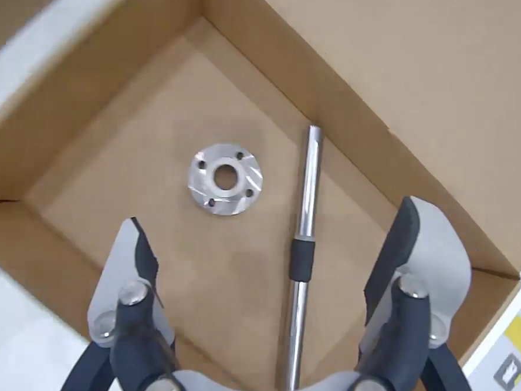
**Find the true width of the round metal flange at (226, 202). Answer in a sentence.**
That'd be about 57 mm.

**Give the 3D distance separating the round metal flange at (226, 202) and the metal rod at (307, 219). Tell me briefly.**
Just about 66 mm.

